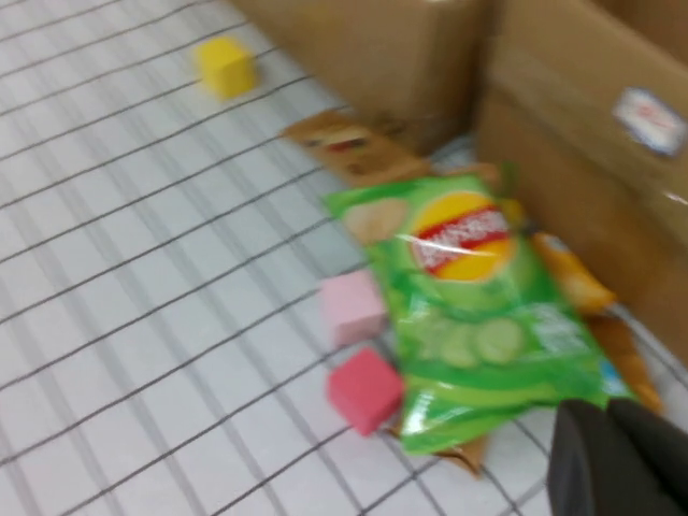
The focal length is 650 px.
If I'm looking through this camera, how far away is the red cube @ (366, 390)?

Roughly 15.7 in from the viewpoint.

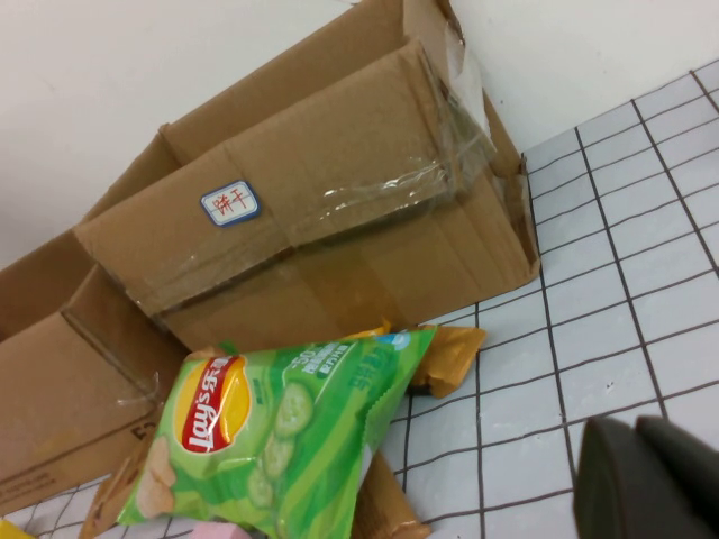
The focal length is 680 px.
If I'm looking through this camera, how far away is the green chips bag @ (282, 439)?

Roughly 14.1 in from the viewpoint.

